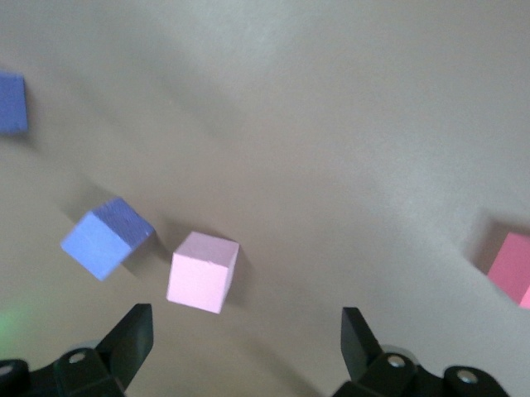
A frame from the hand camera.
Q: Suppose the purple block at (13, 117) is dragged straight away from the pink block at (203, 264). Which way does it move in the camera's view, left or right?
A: left
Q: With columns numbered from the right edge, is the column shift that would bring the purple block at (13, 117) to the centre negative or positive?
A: negative
